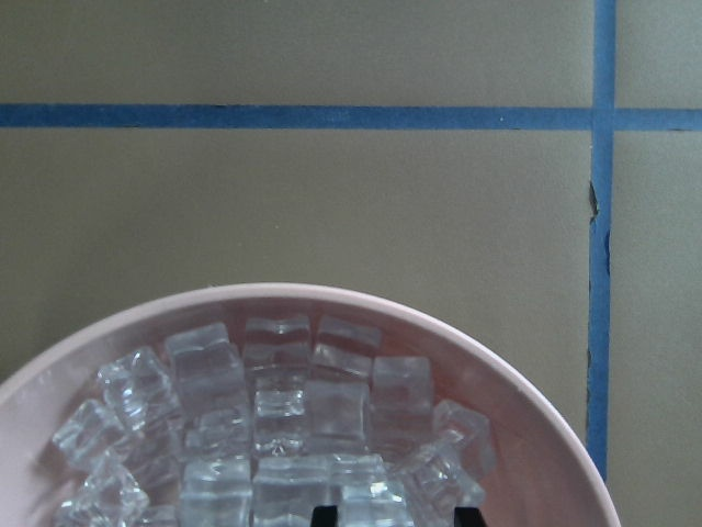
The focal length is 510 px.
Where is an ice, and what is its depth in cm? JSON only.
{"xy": [335, 405], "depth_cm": 17.8}
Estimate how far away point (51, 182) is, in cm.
21.8
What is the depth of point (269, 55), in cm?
22.1
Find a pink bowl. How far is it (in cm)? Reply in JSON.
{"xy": [544, 482], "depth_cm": 16.5}
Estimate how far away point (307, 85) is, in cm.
22.2
